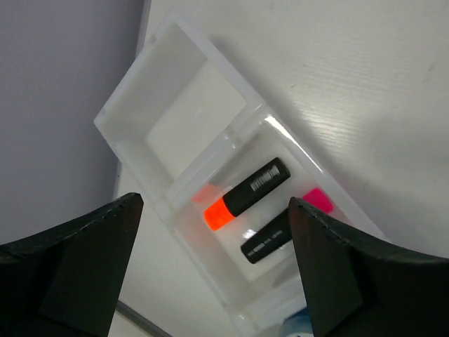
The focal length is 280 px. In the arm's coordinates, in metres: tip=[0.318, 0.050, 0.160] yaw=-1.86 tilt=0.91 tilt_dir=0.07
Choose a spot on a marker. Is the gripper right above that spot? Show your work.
Marker: at (270, 175)
Spot straight below the gripper: (275, 182)
Offset right in the picture ≈ -0.005 m
Offset up in the picture ≈ 0.007 m
Picture right, in the arm's axes = (cos(yaw), sin(yaw)) = (cos(-1.86), sin(-1.86)) = (-0.285, -0.958)
Picture up, in the arm's axes = (-sin(yaw), cos(yaw)) = (0.958, -0.285)
Move = offset right × picture right + offset up × picture up = -0.005 × (-0.285, -0.958) + 0.007 × (0.958, -0.285) = (0.008, 0.003) m
Goal = tip + move = (0.318, 0.050) + (0.008, 0.003) = (0.326, 0.053) m
Distance to move = √(0.008² + 0.003²) = 0.009 m
Lined up (within 0.02 m)? 0.009 < 0.02, so yes
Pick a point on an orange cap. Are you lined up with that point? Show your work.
Orange cap: at (217, 215)
Spot straight below the gripper: (275, 182)
Offset right in the picture ≈ -0.064 m
Offset up in the picture ≈ -0.039 m
Picture right, in the arm's axes = (cos(yaw), sin(yaw)) = (cos(-1.86), sin(-1.86)) = (-0.285, -0.958)
Picture up, in the arm's axes = (-sin(yaw), cos(yaw)) = (0.958, -0.285)
Move = offset right × picture right + offset up × picture up = -0.064 × (-0.285, -0.958) + (-0.039) × (0.958, -0.285) = (-0.019, 0.072) m
Goal = tip + move = (0.318, 0.050) + (-0.019, 0.072) = (0.299, 0.122) m
Distance to move = √((-0.019)² + 0.072²) = 0.074 m
Lined up (within 0.02 m)? 0.074 ≥ 0.02, so no
